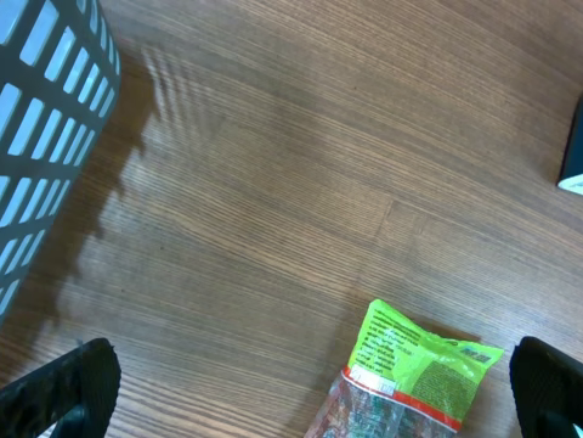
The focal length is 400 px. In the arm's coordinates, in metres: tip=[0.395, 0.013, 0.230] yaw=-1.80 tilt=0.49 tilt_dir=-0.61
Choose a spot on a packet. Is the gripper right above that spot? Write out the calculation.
Packet: pixel (403, 388)
Where the gripper would land: (259, 258)
Error right in the image: about 0.121 m
Error up in the image: about -0.111 m
Image right, in the arm's axes = (cos(yaw), sin(yaw)) = (cos(-1.80), sin(-1.80)) = (-0.227, -0.974)
Image up, in the arm's axes = (-sin(yaw), cos(yaw)) = (0.974, -0.227)
Move = error right * image right + error up * image up = 0.121 * (-0.227, -0.974) + (-0.111) * (0.974, -0.227) = (-0.136, -0.093) m
Goal = tip + move = (0.395, 0.013) + (-0.136, -0.093) = (0.259, -0.080) m
Distance to move = sqrt((-0.136)^2 + (-0.093)^2) = 0.165 m
Lined up (within 0.02 m)? 0.165 >= 0.02, so no
